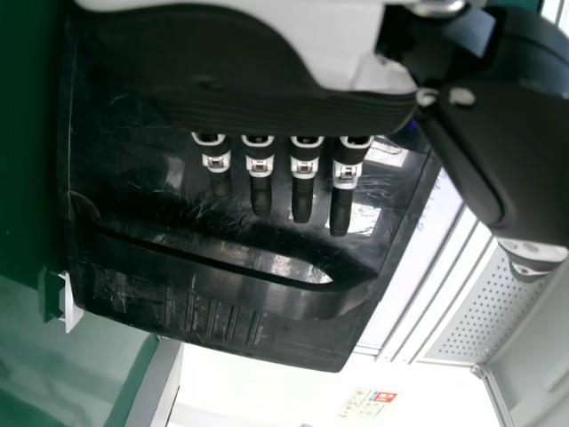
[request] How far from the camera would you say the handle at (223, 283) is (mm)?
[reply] 193 mm
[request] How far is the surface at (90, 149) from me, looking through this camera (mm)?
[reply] 202 mm
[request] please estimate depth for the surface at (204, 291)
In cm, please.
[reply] 19.6 cm
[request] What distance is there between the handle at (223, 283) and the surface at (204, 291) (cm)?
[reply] 1.3 cm
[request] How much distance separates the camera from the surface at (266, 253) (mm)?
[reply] 227 mm
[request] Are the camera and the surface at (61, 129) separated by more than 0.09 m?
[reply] yes
